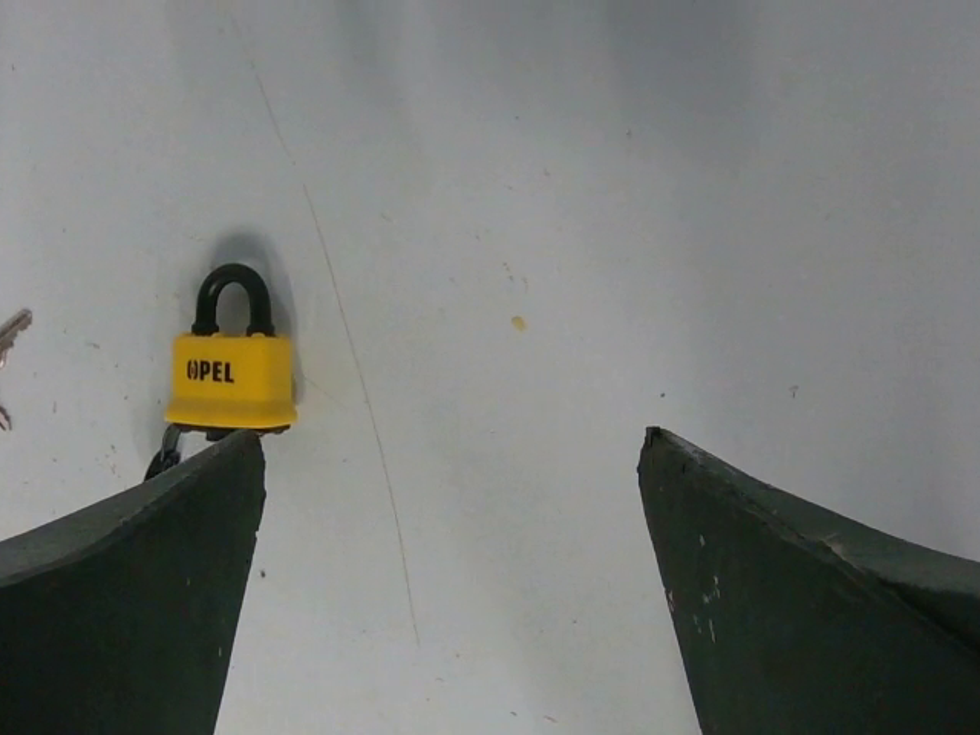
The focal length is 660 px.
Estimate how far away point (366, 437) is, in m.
0.26
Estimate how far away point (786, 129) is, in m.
0.21
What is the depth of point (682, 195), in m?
0.22
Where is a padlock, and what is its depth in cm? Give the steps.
Pixel: (230, 368)
Edges: (173, 350), (289, 345)
Size in pixels = sqrt((289 - 173)^2 + (350 - 345)^2) = 116 px
True size ≈ 4.5 cm
Distance = focal length * true size / size in pixels = 660 * 4.5 / 116 = 25.6 cm
